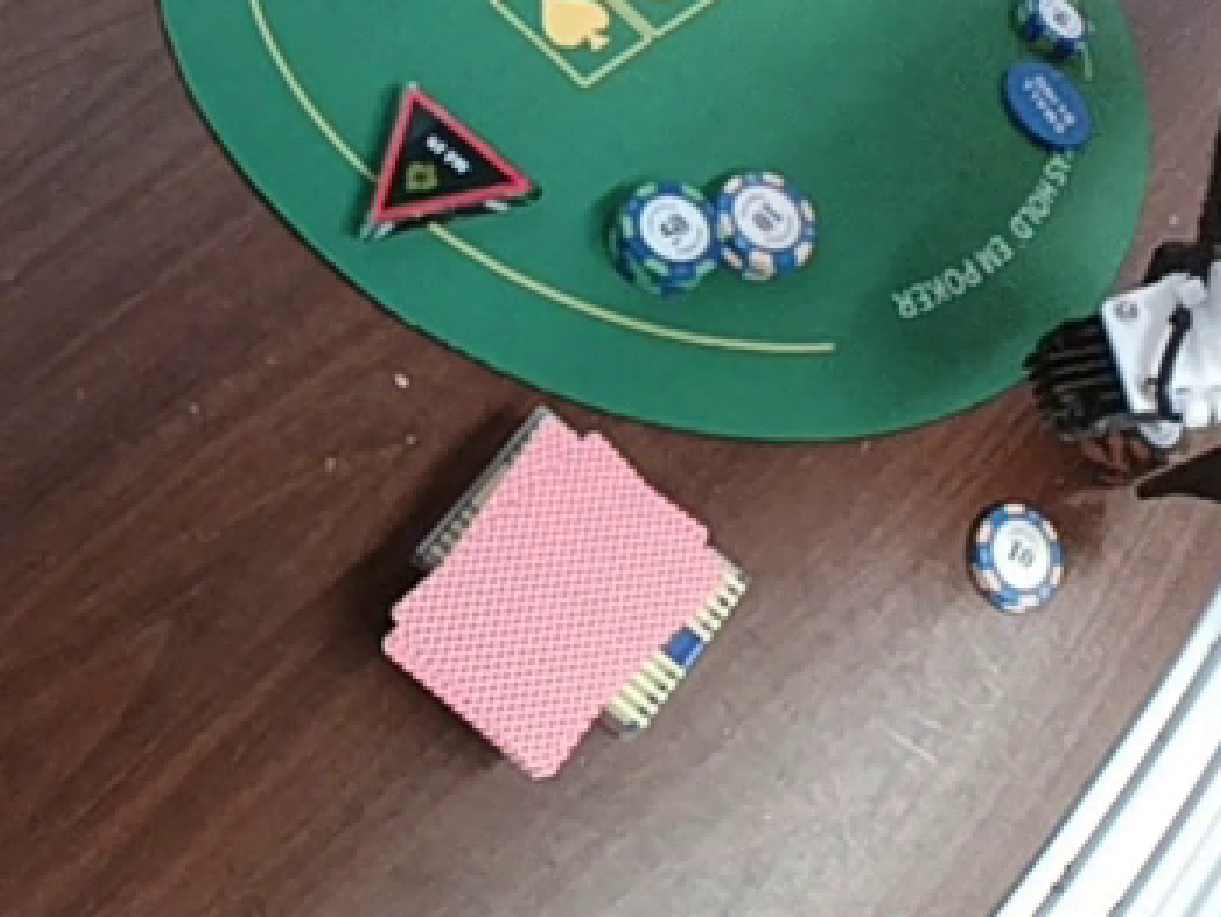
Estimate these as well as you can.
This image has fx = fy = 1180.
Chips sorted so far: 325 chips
<question>need width of the pink-backed cards at (x=561, y=589)
Measure in inches. Roughly is fine.</question>
<answer>About 4 inches.</answer>
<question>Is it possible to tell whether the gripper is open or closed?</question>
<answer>No, too little of the gripper is in view to tell whether it is open or closed.</answer>
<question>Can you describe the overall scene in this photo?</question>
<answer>A green poker mat with gold markings lies on a dark brown wooden table, with poker chips, a blue disc and a black and red triangular marker on it. Off the mat, pink-backed playing cards rest on top of a container, and a single chip sits on the wood. Part of a black and white mechanical device shows at the right edge.</answer>
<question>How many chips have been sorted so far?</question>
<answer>325 chips have been sorted so far.</answer>
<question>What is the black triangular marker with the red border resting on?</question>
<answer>It is resting on the green poker mat.</answer>
